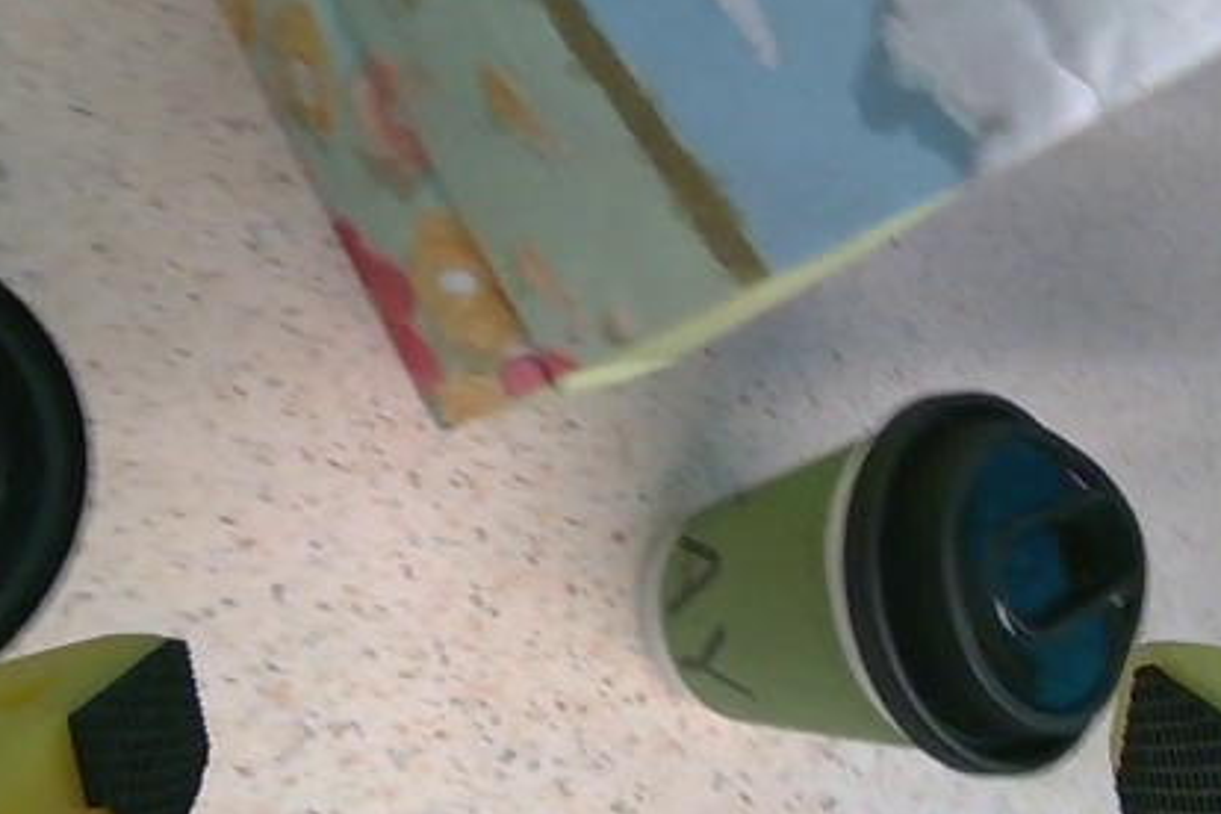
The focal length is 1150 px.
Operator: If I push the cup at <933, 588> from its left side, will it move away from the centre or toward the centre of the photo?
Robot: Away from the centre.
Operator: If I push the black lid at <992, 544> from its left side, will it move away from the centre or toward the centre of the photo?
Robot: Away from the centre.
